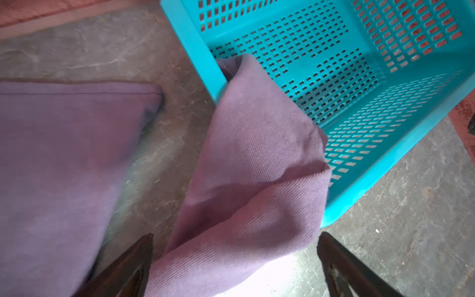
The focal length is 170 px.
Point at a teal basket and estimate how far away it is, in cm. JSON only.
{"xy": [371, 63], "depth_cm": 29.7}
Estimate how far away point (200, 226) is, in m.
0.14
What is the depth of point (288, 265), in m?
0.22
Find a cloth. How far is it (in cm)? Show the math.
Location: (251, 211)
Endpoints: (194, 174), (322, 217)
Span in the image = sqrt((322 - 194)^2 + (217 - 174)^2) = 135 px
Real span: about 9.5 cm
Distance = focal length * real span / span in the image = 170 * 9.5 / 135 = 12.0 cm
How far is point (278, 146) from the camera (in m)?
0.13
